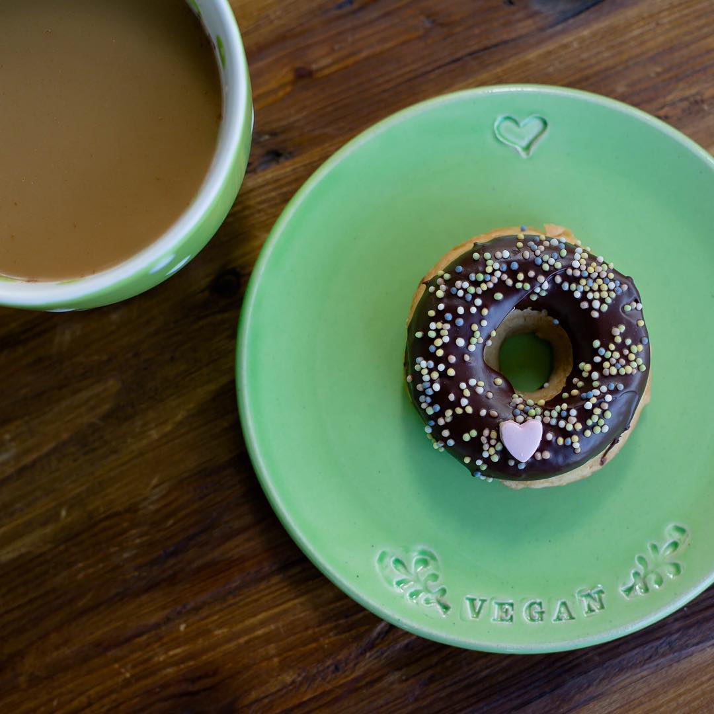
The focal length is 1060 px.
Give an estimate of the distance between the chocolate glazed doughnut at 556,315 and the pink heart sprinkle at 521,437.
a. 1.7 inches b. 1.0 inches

a. 1.7 inches

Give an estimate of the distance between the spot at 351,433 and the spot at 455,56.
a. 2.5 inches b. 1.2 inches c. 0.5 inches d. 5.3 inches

d. 5.3 inches

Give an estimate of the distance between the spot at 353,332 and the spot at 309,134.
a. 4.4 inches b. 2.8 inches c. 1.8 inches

b. 2.8 inches

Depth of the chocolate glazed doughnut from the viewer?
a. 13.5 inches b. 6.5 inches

a. 13.5 inches

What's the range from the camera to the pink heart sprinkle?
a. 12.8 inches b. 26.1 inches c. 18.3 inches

a. 12.8 inches

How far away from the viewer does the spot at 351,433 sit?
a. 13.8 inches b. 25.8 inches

a. 13.8 inches

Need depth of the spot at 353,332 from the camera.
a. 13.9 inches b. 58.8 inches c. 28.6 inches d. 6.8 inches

a. 13.9 inches

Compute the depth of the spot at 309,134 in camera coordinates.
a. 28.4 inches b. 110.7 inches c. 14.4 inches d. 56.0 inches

c. 14.4 inches

